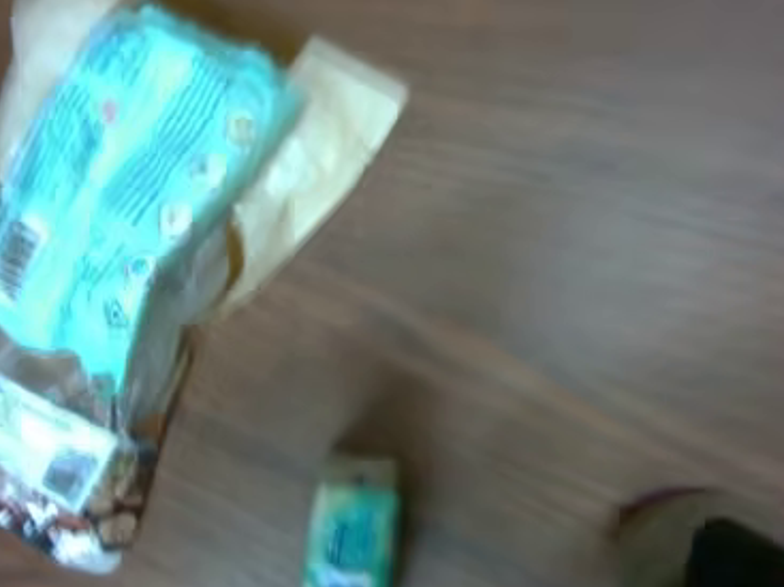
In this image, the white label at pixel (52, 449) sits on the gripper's left.
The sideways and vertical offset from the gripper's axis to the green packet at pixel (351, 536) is 0.2 cm left and 8.6 cm down.
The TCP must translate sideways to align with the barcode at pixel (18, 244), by 11.1 cm left.
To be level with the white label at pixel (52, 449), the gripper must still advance 13.2 cm.
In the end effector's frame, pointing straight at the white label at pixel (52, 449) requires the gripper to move down.
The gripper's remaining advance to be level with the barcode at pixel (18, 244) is 13.8 cm.
